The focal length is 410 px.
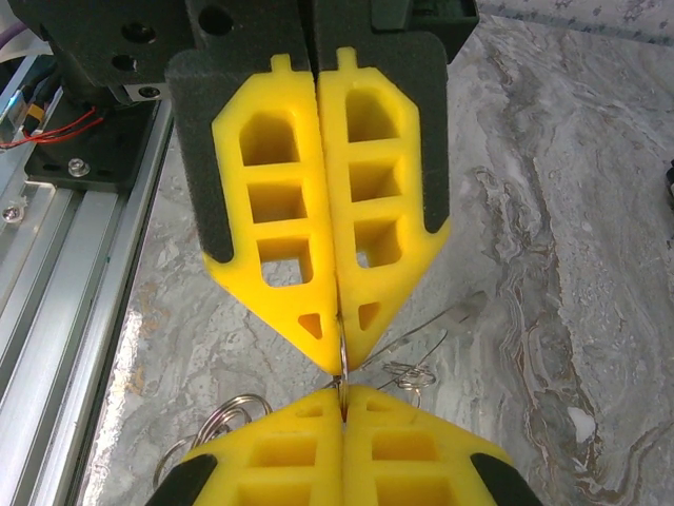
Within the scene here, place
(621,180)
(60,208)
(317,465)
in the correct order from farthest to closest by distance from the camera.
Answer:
(621,180) → (60,208) → (317,465)

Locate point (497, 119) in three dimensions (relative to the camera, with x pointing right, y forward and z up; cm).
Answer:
(16.7, 42.9, 14.0)

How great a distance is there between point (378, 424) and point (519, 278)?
282 millimetres

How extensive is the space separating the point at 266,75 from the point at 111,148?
11.14 inches

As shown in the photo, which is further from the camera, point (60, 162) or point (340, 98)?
point (60, 162)

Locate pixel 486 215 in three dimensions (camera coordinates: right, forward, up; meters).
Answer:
(0.126, 0.351, 0.032)

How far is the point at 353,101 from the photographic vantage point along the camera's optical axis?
0.269ft

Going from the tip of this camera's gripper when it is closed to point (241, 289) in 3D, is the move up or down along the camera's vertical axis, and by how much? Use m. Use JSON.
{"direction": "up", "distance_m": 0.028}

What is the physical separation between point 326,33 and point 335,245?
0.04 meters

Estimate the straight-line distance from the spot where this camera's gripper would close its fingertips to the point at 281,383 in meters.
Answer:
0.16

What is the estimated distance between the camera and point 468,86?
1.482ft

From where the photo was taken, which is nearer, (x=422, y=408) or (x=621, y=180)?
(x=422, y=408)

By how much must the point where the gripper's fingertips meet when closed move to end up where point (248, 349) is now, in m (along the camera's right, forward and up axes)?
(-0.056, 0.159, -0.023)

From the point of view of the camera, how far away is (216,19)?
0.08m

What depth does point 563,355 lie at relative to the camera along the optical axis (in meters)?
0.29

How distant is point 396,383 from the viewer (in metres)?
0.26

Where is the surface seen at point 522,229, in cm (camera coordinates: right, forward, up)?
(15.7, 34.9, 2.1)

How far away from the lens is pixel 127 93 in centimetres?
10.6

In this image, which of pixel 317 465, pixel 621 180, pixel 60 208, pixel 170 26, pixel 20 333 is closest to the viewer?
pixel 317 465

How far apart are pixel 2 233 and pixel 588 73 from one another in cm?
63.2

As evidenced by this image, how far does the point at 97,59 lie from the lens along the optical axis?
9.0 cm

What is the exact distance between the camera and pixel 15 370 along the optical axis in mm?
224

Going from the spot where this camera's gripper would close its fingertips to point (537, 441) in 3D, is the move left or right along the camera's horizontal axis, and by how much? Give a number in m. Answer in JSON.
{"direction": "right", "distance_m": 0.123}

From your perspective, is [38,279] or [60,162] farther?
[60,162]

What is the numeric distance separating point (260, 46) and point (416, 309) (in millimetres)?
237

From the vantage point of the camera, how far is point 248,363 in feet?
0.81

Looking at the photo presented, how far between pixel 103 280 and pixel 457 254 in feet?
0.82
